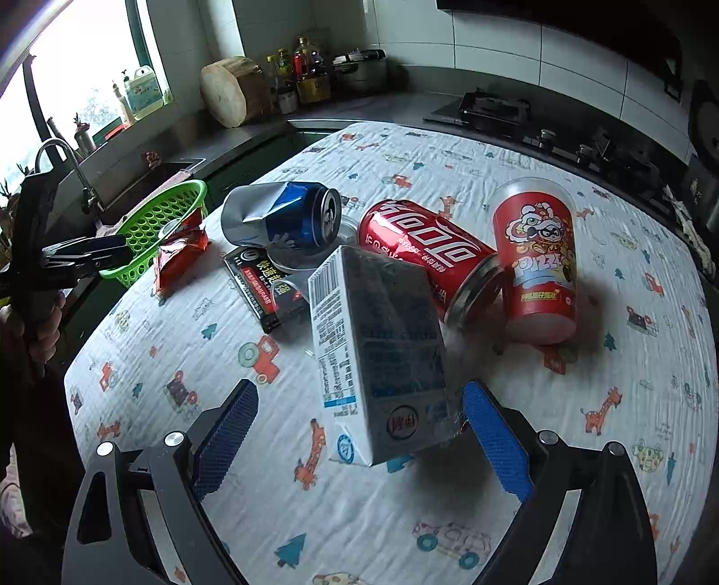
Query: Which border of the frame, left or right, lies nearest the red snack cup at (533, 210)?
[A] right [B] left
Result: A
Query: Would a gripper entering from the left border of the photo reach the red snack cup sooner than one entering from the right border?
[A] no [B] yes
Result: A
